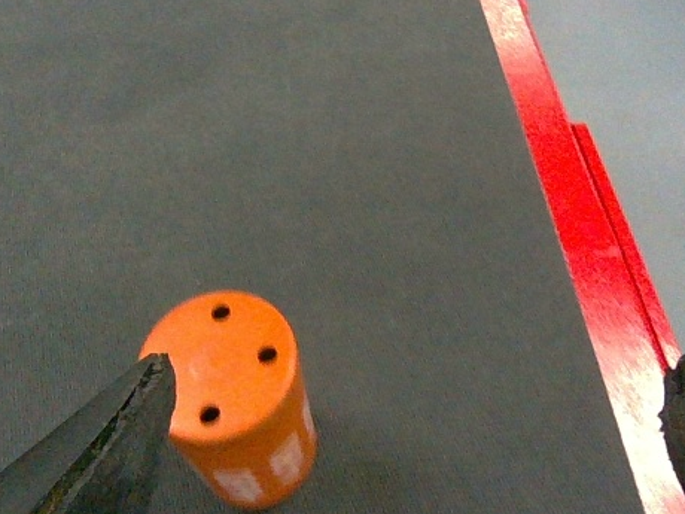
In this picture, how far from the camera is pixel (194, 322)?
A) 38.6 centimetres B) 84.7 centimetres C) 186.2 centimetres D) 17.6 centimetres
D)
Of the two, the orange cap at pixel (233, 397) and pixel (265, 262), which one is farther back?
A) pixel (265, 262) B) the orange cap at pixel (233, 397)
A)
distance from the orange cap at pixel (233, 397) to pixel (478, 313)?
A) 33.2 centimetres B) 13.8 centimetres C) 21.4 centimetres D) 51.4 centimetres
B)
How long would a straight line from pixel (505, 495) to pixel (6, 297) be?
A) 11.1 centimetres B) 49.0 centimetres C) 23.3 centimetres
C)
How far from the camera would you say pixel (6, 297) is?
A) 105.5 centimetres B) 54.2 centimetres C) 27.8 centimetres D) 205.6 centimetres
C)
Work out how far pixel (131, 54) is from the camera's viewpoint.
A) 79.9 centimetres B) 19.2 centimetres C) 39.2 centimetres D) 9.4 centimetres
C)
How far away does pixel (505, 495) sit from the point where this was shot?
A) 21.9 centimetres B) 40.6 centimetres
A)
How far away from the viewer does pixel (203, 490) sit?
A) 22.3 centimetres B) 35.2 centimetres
A)
